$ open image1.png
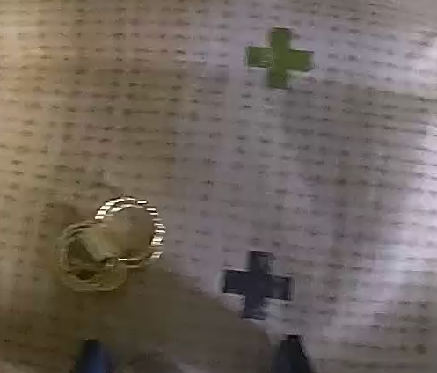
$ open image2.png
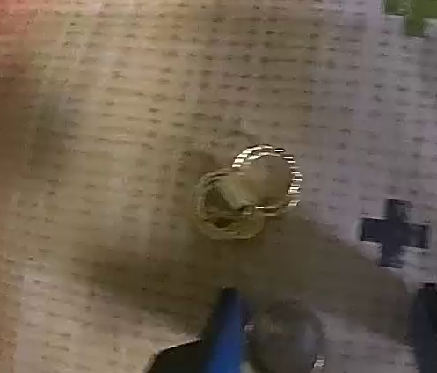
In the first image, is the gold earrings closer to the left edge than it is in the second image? Yes.
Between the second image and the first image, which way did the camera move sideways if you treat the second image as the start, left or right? Right.
